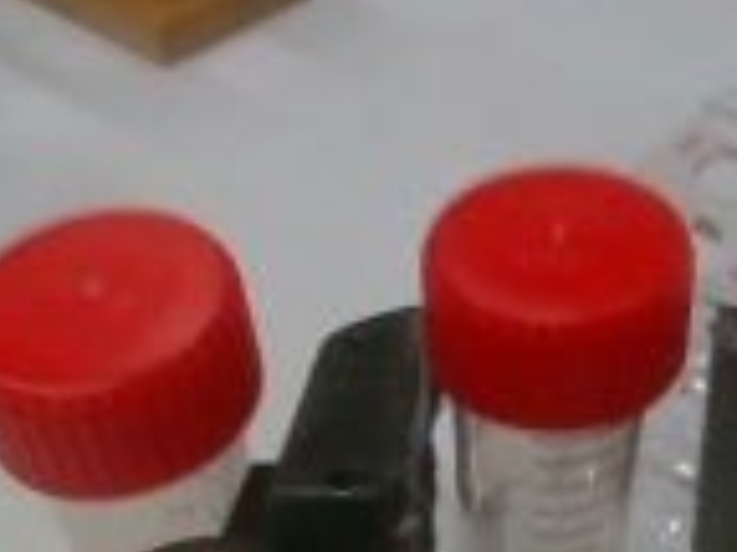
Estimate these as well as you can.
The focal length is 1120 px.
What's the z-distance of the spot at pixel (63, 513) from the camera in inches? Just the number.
3.0
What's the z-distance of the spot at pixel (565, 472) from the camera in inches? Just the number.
2.9
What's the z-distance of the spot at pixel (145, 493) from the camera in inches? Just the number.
3.1
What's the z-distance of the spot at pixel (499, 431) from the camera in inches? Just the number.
2.9
